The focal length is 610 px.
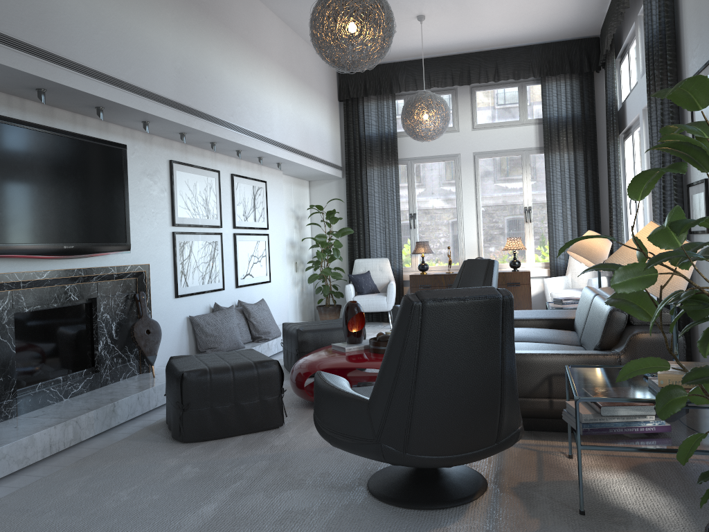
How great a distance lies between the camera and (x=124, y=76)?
3.70 m

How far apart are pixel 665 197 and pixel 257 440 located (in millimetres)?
3133

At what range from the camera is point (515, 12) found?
20.6 feet

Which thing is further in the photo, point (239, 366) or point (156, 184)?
point (156, 184)

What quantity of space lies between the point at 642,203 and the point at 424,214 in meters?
2.66

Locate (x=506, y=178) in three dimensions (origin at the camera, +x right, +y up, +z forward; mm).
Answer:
(1873, 776, 7561)

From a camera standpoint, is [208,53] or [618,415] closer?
[618,415]

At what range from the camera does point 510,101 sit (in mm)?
7545

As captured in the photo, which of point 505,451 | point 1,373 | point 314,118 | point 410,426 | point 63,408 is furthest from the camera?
point 314,118

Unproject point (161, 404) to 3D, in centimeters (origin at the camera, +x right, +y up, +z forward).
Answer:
(-123, -104, 392)

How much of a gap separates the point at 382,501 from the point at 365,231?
5.73 meters

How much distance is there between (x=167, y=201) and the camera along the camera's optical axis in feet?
15.7

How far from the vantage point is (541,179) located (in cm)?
745

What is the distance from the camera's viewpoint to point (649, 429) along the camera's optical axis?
2219 millimetres

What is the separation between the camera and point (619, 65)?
684cm

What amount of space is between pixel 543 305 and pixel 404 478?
5442mm

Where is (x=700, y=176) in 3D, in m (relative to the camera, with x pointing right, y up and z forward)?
(2.12, 0.40, 3.77)

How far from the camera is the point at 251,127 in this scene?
17.8 ft

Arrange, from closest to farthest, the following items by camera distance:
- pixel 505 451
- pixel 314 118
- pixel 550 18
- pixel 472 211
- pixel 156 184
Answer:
pixel 505 451 < pixel 156 184 < pixel 550 18 < pixel 314 118 < pixel 472 211

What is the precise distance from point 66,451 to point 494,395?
2263 millimetres

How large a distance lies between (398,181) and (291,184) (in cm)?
134

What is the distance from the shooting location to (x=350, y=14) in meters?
3.64
